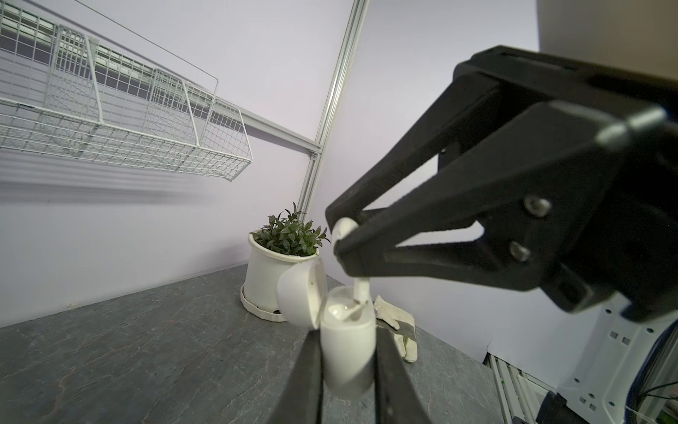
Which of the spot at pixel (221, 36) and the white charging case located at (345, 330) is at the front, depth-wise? It's the white charging case located at (345, 330).
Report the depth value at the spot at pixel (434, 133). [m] 0.085 m or so.
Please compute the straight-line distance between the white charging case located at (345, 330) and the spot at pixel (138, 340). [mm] Straight line: 471 mm.
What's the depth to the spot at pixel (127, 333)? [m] Close to 0.382 m.
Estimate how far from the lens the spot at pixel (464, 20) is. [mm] 729 mm or so.
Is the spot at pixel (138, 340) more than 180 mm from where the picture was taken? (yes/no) yes
